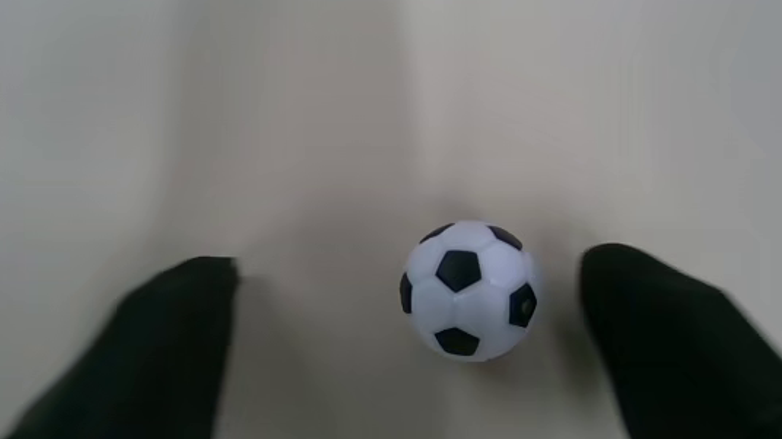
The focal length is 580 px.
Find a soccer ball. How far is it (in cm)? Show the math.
Position in the image: (470, 283)
Endpoints: (400, 291), (539, 291)
Span in the image = 539 - 400 = 139 px
True span ≈ 2.3 cm
Distance from the camera = focal length * true span / span in the image = 580 * 2.3 / 139 = 9.6 cm
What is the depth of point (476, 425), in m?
0.10
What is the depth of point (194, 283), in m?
0.08
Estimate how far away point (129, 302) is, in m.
0.07
